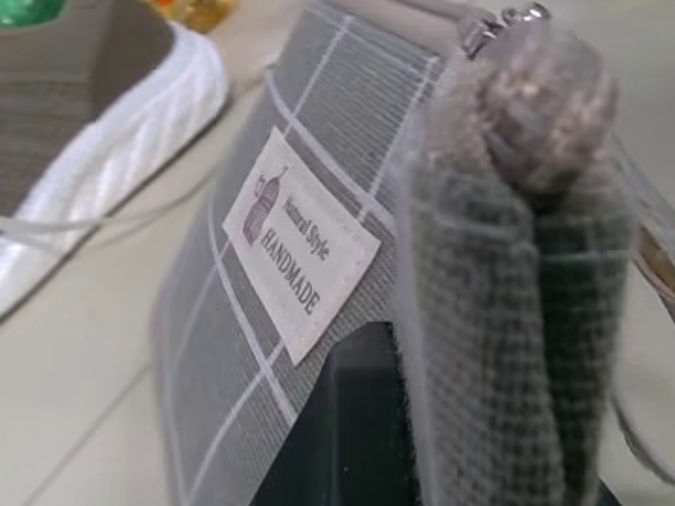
Pixel [108, 83] sits thirty-six centimetres from the camera.
Seen from the camera, pixel [102, 76] lies at a depth of thirty-six centimetres.
The photo places pixel [119, 160] at a depth of thirty-six centimetres.
The range from the camera to the pouch at [299, 224] is thirteen centimetres.
Pixel [279, 236] has a depth from the camera of fourteen centimetres.
Pixel [138, 439] has a depth from the camera of twenty-one centimetres.
In this image, the depth of pixel [177, 365] is roughly nineteen centimetres.
The photo places pixel [219, 102] at a depth of thirty-nine centimetres.
